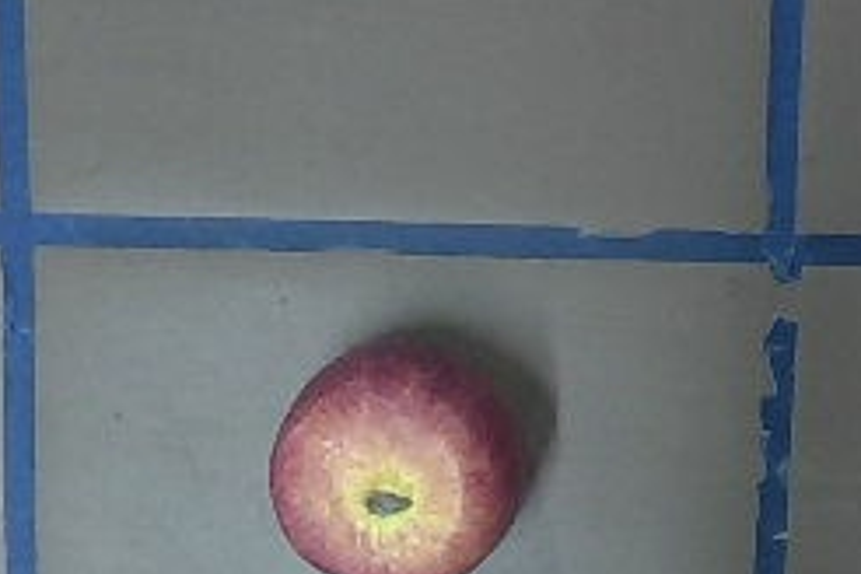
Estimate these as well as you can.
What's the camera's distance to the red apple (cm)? 45.2 centimeters
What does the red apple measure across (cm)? 7.0 centimeters
